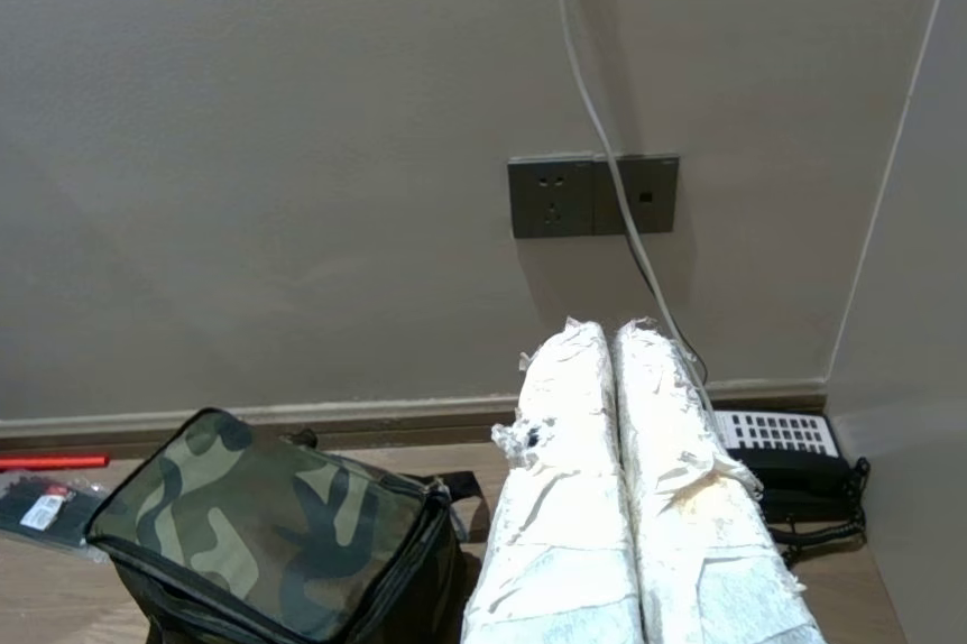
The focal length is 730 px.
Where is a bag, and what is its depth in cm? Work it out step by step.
Location: (282, 548)
Edges: (105, 551), (439, 635)
Apparent size = sqrt((439 - 105)**2 + (635 - 551)**2) = 344 px
Physical size ~ 32.9 cm
Depth = focal length * physical size / apparent size = 730 * 32.9 / 344 = 69.8 cm
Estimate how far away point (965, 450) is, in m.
0.643
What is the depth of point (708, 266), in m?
0.831
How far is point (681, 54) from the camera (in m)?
0.669
